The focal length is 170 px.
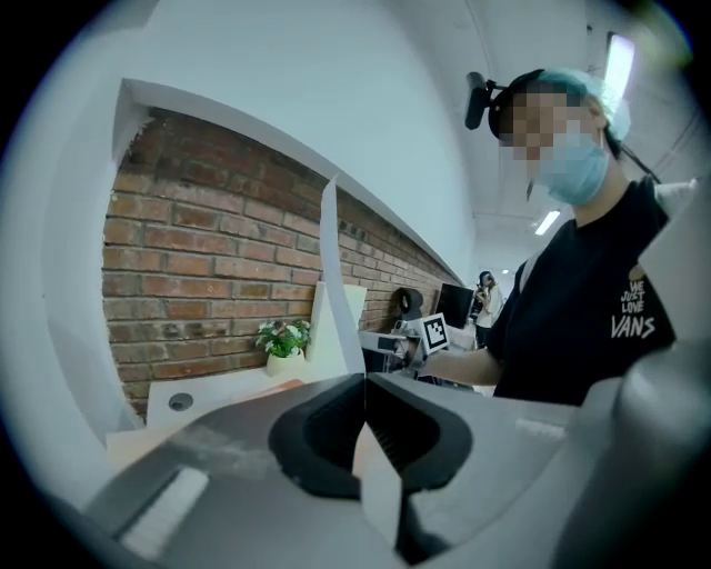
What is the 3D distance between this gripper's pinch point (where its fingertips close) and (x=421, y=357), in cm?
21.1

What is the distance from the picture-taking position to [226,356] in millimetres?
408

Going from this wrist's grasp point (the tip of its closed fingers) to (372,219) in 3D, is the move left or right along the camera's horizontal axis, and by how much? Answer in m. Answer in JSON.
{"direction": "right", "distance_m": 0.057}

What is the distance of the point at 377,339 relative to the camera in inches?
11.11

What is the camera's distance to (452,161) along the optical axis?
46.21 inches

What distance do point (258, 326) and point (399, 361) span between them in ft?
1.435

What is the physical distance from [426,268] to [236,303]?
4.932ft

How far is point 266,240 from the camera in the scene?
448 mm

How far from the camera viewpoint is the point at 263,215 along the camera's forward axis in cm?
42.3

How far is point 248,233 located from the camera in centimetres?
40.4

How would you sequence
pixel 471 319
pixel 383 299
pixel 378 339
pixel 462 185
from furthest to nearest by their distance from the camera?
pixel 471 319 > pixel 462 185 > pixel 383 299 > pixel 378 339

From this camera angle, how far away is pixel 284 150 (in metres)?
0.344

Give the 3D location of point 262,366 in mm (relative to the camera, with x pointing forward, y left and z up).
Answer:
(507, 338, -274)

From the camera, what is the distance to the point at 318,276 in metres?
0.628

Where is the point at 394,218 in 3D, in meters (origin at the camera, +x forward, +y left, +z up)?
(0.742, -0.165, 0.325)

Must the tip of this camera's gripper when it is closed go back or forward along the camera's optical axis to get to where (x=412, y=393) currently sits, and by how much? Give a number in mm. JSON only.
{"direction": "back", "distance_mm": 33}

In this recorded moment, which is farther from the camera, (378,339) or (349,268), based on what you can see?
(349,268)

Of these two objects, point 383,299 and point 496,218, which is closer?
point 383,299

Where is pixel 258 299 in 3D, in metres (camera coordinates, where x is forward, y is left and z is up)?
(0.468, 0.310, -0.036)

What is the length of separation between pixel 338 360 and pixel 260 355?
0.318 m

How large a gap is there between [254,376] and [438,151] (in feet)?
5.129

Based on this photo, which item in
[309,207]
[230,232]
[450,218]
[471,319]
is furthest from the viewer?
[471,319]

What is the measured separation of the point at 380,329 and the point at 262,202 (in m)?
0.944

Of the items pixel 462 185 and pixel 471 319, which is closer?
pixel 462 185

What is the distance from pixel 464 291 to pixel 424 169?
143.5 centimetres

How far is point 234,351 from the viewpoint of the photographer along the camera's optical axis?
430 mm

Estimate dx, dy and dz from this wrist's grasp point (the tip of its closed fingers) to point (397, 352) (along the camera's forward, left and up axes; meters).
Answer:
(0.175, -0.059, -0.063)
